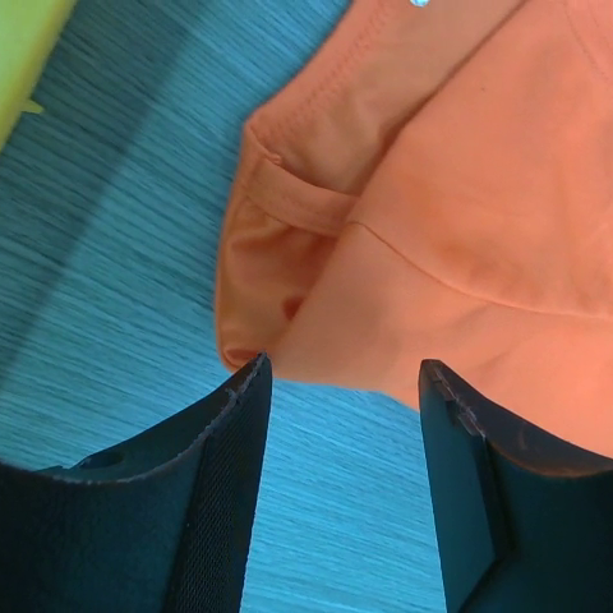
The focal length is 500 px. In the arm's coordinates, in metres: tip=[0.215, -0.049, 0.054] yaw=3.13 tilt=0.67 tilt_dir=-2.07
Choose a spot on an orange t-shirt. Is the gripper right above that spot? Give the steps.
Orange t-shirt: at (505, 190)
Going straight down, the gripper lands at: (316, 334)
Error right in the image ≈ 0.078 m
Error up in the image ≈ 0.048 m
Image right, in the arm's axes = (cos(yaw), sin(yaw)) = (cos(3.13), sin(3.13)) = (-1.000, 0.012)
Image up, in the arm's axes = (-sin(yaw), cos(yaw)) = (-0.012, -1.000)
Move = error right × image right + error up × image up = 0.078 × (-1.000, 0.012) + 0.048 × (-0.012, -1.000) = (-0.079, -0.047) m
Goal = tip + move = (0.215, -0.049) + (-0.079, -0.047) = (0.136, -0.096) m
Length of the move = √((-0.079)² + (-0.047)²) = 0.092 m
Lined up (within 0.02 m)? 0.092 ≥ 0.02, so no
